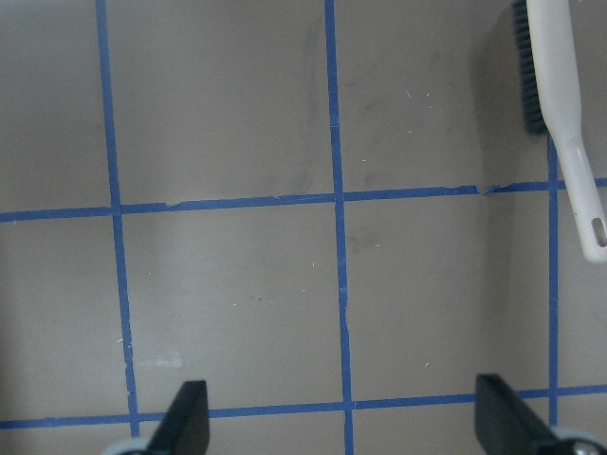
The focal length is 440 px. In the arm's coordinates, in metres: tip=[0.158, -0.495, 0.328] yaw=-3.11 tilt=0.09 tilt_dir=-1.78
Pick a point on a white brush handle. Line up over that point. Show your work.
White brush handle: at (551, 30)
Where the gripper would land: (312, 276)
Offset right in the image ≈ 0.232 m
Offset up in the image ≈ 0.237 m
Image right, in the arm's axes = (cos(yaw), sin(yaw)) = (cos(-3.11), sin(-3.11)) = (-1.000, -0.032)
Image up, in the arm's axes = (-sin(yaw), cos(yaw)) = (0.032, -1.000)
Move = offset right · image right + offset up · image up = 0.232 · (-1.000, -0.032) + 0.237 · (0.032, -1.000) = (-0.224, -0.244) m
New position = tip + move = (0.158, -0.495) + (-0.224, -0.244) = (-0.066, -0.739) m
Length of the move = √((-0.224)² + (-0.244)²) = 0.331 m
Lined up before the move (within 0.02 m)? 0.331 ≥ 0.02, so no
